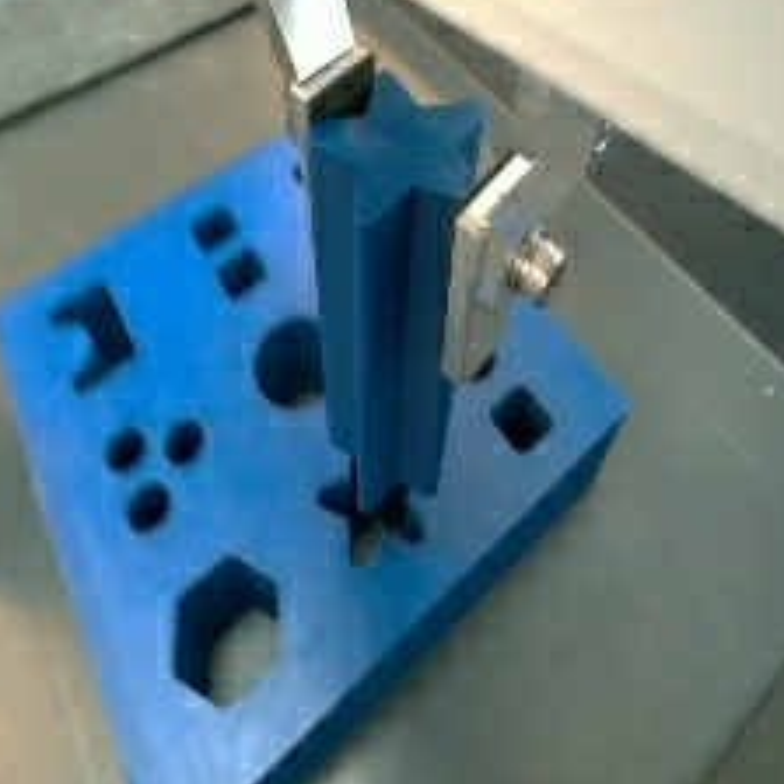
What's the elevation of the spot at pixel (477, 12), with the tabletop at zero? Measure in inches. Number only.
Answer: 8.2
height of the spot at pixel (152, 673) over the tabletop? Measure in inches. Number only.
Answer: 2.0
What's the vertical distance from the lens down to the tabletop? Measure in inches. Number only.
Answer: 10.0
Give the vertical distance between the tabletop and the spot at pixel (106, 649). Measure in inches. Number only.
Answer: 2.0
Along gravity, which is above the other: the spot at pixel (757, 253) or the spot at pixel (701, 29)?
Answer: spot at pixel (701, 29)
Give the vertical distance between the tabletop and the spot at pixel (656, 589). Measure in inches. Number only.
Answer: 0.0
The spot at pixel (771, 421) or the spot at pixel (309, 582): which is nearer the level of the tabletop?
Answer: spot at pixel (771, 421)
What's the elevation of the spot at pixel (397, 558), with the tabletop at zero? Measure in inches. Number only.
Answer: 1.9
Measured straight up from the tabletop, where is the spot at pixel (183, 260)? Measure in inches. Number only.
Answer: 1.9
